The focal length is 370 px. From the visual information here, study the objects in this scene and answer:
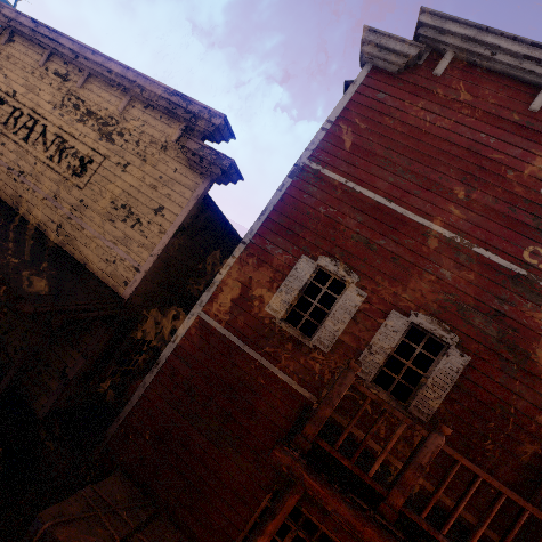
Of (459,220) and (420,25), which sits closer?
(459,220)

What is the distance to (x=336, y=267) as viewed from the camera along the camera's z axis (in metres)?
7.41

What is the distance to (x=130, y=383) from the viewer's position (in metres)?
10.5

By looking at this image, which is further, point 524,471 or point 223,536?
point 223,536

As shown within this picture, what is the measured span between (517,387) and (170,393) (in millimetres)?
6297

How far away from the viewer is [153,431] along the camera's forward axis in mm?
7254

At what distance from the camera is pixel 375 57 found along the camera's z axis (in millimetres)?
8285

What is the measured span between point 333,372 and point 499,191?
15.1 feet

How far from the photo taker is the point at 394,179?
7713mm

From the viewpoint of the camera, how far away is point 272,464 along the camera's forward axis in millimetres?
6778

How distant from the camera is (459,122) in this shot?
25.5 ft

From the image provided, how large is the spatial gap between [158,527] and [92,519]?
4.10ft

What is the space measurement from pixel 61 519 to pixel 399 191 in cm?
799

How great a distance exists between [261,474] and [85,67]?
35.8ft

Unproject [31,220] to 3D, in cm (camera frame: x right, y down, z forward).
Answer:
(-621, -130, 887)

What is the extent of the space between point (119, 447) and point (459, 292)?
7379mm

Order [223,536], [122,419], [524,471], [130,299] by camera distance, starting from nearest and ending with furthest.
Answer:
[524,471] < [223,536] < [122,419] < [130,299]

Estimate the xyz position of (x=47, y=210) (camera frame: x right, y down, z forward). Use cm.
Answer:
(-576, -155, 886)

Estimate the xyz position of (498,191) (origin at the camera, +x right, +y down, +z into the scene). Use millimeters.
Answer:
(4183, -1480, 7344)

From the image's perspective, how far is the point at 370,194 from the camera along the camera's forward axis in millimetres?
7700

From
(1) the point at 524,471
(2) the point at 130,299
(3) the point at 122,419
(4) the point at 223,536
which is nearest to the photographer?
(1) the point at 524,471

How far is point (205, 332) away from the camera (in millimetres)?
7581

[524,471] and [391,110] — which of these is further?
[391,110]
